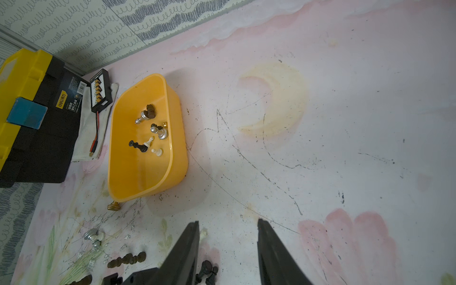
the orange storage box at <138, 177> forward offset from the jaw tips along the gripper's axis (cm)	22.9
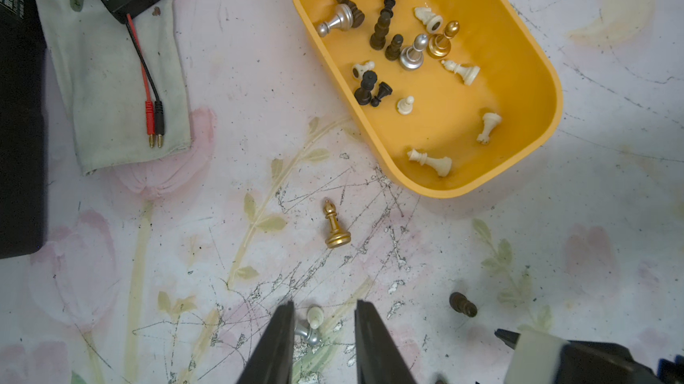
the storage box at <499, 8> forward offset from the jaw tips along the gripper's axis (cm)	21.0
